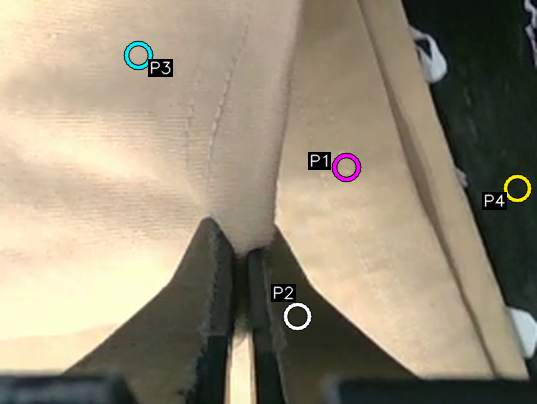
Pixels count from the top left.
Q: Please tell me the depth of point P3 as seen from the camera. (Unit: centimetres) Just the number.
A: 17.9
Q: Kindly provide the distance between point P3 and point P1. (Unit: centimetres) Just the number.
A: 5.7
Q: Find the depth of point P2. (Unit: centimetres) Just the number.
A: 9.8
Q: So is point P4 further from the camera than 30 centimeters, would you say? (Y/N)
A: N
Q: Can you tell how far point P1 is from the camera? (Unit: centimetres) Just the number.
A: 19.5
